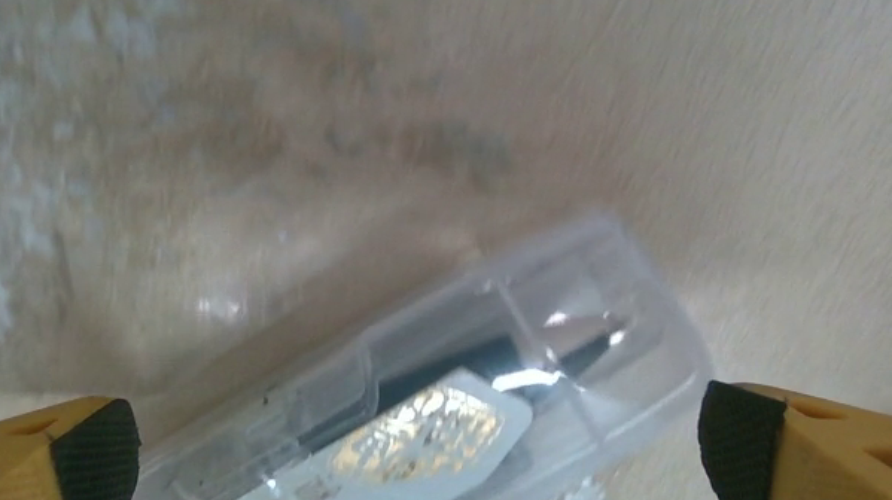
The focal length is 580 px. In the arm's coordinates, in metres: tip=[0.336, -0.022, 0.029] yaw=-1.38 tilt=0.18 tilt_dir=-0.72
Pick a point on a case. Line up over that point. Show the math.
Case: at (536, 369)
Going straight down, the gripper lands at: (407, 381)
Error right in the picture ≈ 0.026 m
Error up in the picture ≈ -0.004 m
Picture right, in the arm's axes = (cos(yaw), sin(yaw)) = (cos(-1.38), sin(-1.38)) = (0.190, -0.982)
Picture up, in the arm's axes = (-sin(yaw), cos(yaw)) = (0.982, 0.190)
Move = error right · picture right + error up · picture up = 0.026 · (0.190, -0.982) + (-0.004) · (0.982, 0.190) = (0.001, -0.026) m
Target = tip + move = (0.336, -0.022) + (0.001, -0.026) = (0.337, -0.048) m
Length of the move = √(0.001² + (-0.026)²) = 0.026 m
Already lined up (within 0.02 m)? 0.026 ≥ 0.02, so no
